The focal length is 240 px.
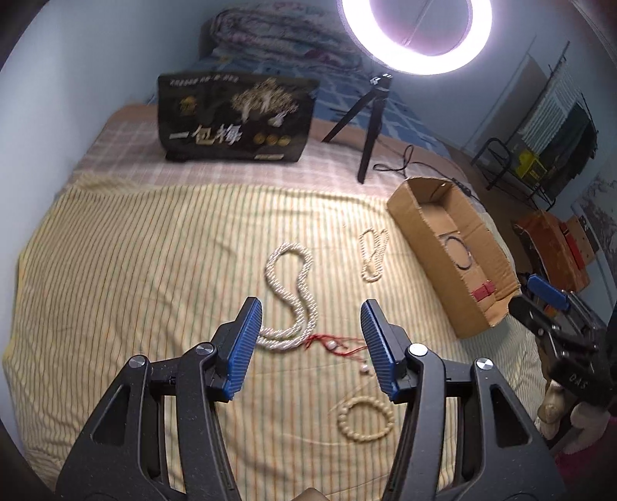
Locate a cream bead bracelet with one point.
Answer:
(365,418)

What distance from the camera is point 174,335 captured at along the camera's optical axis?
193 millimetres

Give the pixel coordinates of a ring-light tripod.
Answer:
(373, 131)

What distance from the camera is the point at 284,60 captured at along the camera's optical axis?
2.700 ft

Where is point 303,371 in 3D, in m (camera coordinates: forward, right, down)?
(0.214, -0.006, 0.128)

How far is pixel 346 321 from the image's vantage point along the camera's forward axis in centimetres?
25.5

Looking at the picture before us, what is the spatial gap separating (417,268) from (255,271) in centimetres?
23.2

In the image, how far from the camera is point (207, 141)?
31.1cm

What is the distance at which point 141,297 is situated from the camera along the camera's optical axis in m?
0.20

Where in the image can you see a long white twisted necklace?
(293, 284)

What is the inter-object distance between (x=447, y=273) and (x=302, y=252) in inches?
7.83

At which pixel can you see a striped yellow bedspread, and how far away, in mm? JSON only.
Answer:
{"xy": [135, 270], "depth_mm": 212}

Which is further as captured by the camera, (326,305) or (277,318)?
(326,305)

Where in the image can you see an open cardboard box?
(451, 246)

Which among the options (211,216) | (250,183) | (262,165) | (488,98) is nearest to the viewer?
(211,216)

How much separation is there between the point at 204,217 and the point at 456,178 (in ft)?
2.15

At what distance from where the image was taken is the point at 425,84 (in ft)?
4.41

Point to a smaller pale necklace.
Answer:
(373, 252)

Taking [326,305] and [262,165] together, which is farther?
[262,165]

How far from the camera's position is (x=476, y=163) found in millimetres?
1696

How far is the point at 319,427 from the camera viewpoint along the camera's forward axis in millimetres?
183

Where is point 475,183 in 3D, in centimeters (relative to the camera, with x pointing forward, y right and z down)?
(148.0, 129.4, -46.9)

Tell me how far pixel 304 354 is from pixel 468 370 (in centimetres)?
18.7
